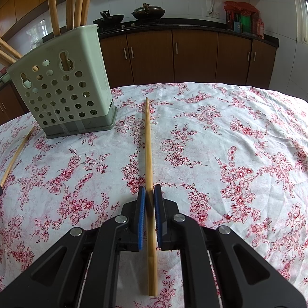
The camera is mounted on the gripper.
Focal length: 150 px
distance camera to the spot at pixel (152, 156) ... 16 centimetres
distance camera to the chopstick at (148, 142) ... 16 centimetres
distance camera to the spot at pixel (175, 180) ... 14 centimetres
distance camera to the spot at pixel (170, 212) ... 8 centimetres
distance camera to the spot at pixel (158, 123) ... 19 centimetres
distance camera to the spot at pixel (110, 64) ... 106 centimetres
